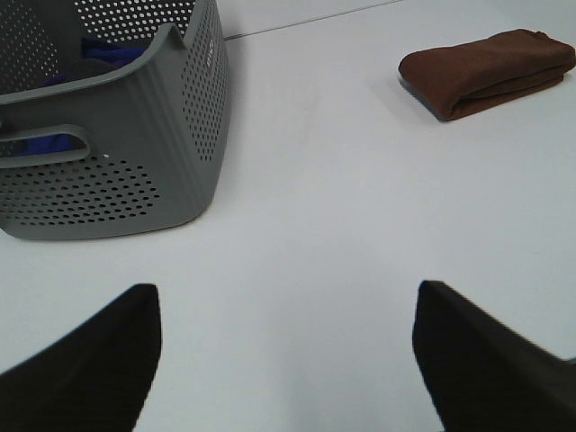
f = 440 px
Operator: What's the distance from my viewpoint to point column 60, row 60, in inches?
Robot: Approx. 24.4 inches
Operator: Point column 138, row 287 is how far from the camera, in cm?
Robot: Approx. 11.2 centimetres
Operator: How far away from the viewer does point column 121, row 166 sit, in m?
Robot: Approx. 0.379 metres
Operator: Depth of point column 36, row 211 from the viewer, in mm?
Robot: Approx. 427 millimetres
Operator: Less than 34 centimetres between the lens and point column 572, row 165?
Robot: No
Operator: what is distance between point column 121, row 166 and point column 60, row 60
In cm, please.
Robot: Approx. 33.8 centimetres
